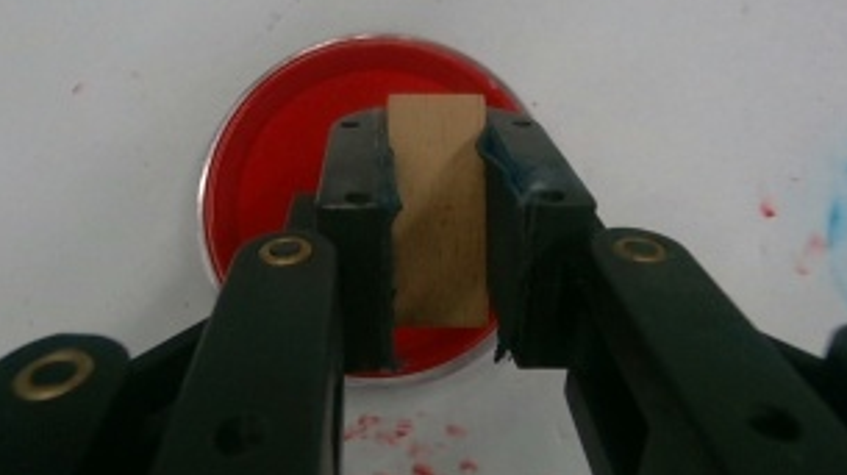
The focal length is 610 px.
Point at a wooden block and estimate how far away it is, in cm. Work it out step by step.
Location: (434, 123)
Opposite edges: (435, 95), (439, 325)
Span in pixels = √((439 - 435)² + (325 - 95)²) = 230 px
Physical span ≈ 4.0 cm
Distance = focal length · physical span / span in pixels = 610 · 4.0 / 230 = 10.6 cm
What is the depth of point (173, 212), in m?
0.15
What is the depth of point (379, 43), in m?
0.14
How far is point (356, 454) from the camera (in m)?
0.14
